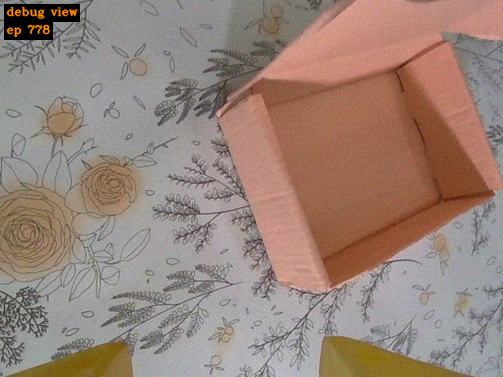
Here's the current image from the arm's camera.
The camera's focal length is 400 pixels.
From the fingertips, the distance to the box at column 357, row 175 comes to 0.19 m.
